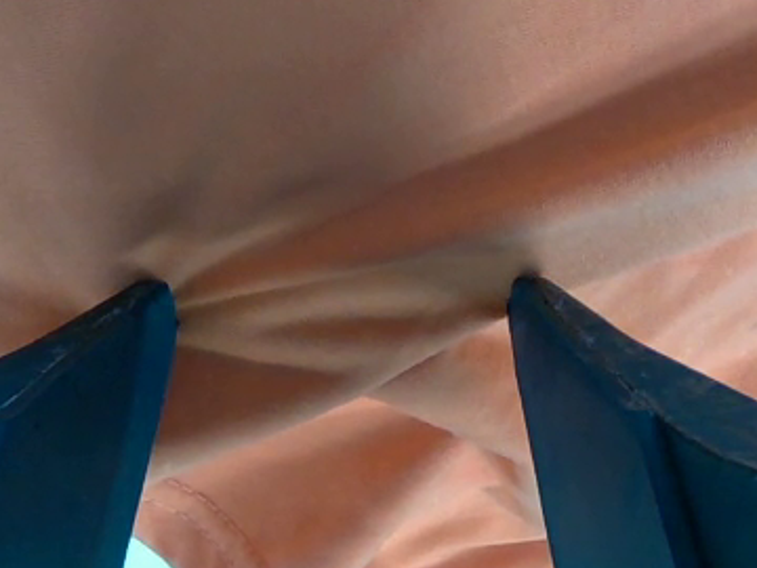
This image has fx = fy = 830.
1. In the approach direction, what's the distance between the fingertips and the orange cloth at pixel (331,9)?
About 0.012 metres
